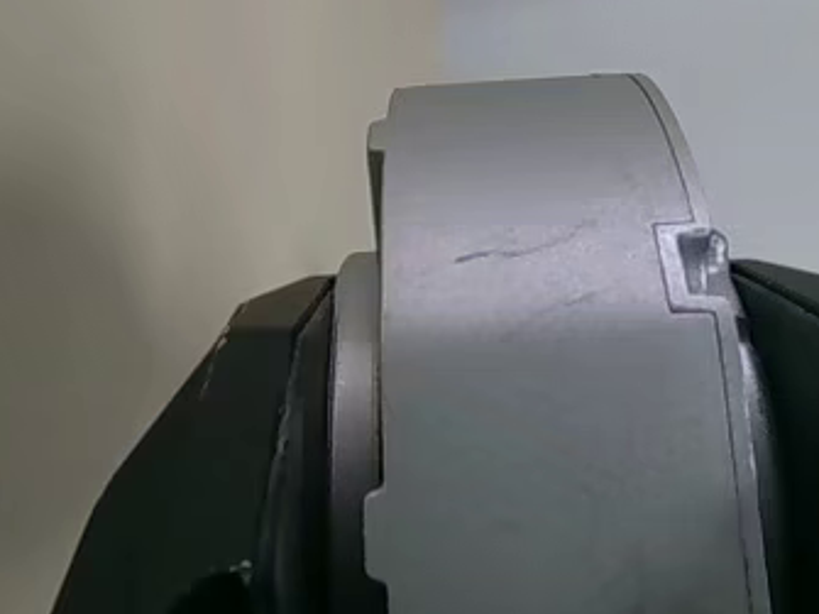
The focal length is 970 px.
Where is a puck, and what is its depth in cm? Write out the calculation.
Pixel: (548, 529)
Opposite edges: (380, 447), (756, 399)
Apparent size = sqrt((756 - 380)**2 + (447 - 399)**2) = 379 px
Actual size ~ 2.9 cm
Distance from the camera = focal length * actual size / apparent size = 970 * 2.9 / 379 = 7.4 cm
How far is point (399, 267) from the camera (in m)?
0.08
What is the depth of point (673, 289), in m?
0.08
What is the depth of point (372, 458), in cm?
7.6
